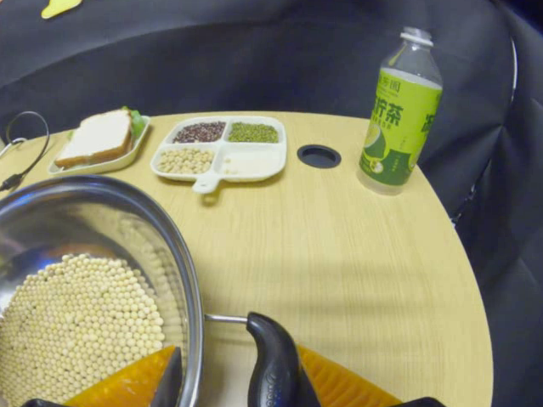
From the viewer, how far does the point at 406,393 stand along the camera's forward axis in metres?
0.127

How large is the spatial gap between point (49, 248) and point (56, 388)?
0.147 metres

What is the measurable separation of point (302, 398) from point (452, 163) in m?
0.746

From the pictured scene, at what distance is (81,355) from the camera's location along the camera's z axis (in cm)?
13.4

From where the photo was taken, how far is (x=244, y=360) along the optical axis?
0.151m

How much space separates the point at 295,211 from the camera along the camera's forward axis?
10.36 inches

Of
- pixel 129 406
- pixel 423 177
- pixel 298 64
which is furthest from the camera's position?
pixel 298 64

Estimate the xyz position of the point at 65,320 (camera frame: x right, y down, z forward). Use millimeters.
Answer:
(-166, 102, 154)

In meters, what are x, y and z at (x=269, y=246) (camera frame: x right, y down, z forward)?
(-0.001, 0.042, 0.229)

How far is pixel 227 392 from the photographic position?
13.3 cm

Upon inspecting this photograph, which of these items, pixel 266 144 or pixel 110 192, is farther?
pixel 266 144

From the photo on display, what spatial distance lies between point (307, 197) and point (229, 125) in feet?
0.601

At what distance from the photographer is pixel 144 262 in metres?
0.181

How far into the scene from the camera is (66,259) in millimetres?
194

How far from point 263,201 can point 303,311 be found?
0.132m

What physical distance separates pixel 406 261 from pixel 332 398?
172 millimetres

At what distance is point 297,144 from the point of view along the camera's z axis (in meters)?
0.367

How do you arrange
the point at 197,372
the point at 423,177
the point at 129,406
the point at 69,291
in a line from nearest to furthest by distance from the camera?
the point at 129,406 < the point at 197,372 < the point at 69,291 < the point at 423,177

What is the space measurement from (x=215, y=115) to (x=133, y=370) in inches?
17.15

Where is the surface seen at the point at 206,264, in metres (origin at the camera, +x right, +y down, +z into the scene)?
(-0.054, 0.057, 0.215)

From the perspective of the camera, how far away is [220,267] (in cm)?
21.3

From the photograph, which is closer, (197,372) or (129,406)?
(129,406)

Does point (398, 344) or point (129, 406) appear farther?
point (398, 344)
